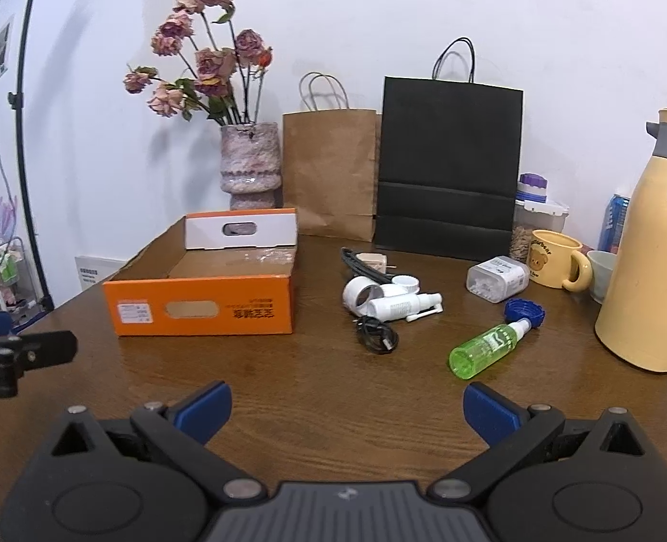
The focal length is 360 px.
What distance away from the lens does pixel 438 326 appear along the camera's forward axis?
0.413 m

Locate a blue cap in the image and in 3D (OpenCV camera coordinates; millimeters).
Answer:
(525,311), at (250, 50, 415)

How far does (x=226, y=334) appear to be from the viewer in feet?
1.281

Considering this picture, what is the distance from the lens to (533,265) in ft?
1.790

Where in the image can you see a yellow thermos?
[660, 251]

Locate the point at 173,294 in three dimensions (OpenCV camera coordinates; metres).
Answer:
(-0.178, 0.023, 0.367)

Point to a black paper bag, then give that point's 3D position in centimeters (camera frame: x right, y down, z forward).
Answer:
(449, 165), at (20.5, -19.2, 59.8)

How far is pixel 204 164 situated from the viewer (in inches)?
34.34

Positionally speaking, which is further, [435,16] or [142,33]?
[142,33]

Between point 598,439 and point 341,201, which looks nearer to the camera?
point 598,439

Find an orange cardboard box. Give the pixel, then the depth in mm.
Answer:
(204, 309), 376 mm

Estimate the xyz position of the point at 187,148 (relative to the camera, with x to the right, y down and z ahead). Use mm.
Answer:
(-396, -335, 869)

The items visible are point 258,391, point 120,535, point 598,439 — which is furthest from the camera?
point 258,391

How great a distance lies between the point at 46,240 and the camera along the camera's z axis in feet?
4.022

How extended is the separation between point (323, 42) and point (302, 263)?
50.2 centimetres

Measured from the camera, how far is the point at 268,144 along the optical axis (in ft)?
2.318

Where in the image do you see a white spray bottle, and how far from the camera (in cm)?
(398, 306), 41.6 cm

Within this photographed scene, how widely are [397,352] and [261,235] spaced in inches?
16.05

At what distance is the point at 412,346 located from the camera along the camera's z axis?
375 mm

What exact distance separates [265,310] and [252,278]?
4.0cm

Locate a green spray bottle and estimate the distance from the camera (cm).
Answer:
(487,350), 31.8 cm

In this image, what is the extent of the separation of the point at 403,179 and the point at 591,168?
431 mm

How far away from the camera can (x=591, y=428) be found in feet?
0.223
